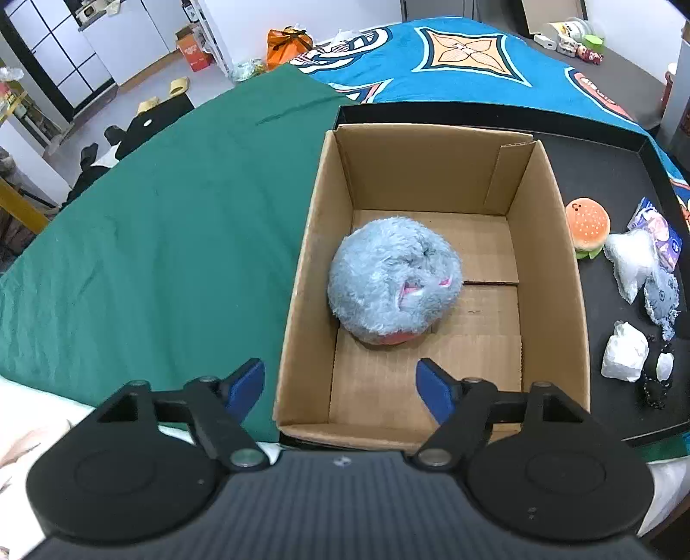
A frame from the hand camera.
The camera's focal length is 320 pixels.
Would pixel (108,238) be farther from the viewpoint than the fluffy blue plush @ (395,280)? (Y/N) -> Y
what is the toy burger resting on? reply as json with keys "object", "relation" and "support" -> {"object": "toy burger", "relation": "on", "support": "black tray"}
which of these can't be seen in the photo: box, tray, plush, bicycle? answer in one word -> bicycle
distance camera pixel (596,266)
Say it as you would aloud. -> twenty-three centimetres
Depth of the cardboard box @ (556,258) from the viewer? Say it as you would aloud. -> sixteen centimetres
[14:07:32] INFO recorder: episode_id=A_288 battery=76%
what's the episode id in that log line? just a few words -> episode id A_288
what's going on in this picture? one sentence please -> a two-fingered gripper with blue pads is held over an open cardboard box with a fluffy grey-blue plush in it, with a black tray of small items beside it.
pixel (275,102) vs pixel (334,168), which is further away -> pixel (275,102)
